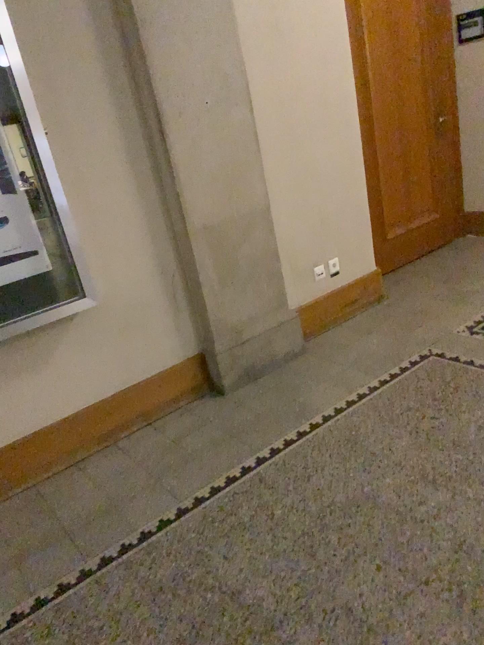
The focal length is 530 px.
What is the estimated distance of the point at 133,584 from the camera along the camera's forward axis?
1.78 metres

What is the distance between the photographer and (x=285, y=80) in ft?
9.66

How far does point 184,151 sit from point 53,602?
1928 millimetres

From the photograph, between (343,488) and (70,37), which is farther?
(70,37)

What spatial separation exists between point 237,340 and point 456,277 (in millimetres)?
1907

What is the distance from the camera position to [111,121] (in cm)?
243

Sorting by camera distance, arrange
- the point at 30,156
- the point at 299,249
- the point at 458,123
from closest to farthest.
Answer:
the point at 30,156 → the point at 299,249 → the point at 458,123

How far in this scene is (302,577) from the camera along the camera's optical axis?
1.67 meters

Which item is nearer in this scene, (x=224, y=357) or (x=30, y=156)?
(x=30, y=156)

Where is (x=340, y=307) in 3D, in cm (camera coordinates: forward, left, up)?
(348, -65, 5)

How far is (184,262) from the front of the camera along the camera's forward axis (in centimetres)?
275

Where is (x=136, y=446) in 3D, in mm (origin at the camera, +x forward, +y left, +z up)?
(2605, 511, -637)

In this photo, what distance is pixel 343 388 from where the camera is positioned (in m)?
2.71

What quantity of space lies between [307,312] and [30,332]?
1656 mm

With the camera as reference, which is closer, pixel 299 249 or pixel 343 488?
pixel 343 488

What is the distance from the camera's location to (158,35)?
2367mm

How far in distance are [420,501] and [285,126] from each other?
2.09 m

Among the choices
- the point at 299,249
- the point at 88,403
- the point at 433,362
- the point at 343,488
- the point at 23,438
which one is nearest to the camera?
the point at 343,488

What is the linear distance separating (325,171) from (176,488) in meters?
2.04

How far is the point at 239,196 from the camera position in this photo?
2.78 metres

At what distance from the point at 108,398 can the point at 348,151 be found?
2030 mm

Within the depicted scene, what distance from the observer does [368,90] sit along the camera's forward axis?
374 cm

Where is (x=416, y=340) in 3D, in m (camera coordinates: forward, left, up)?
(3.07, -1.01, -0.14)
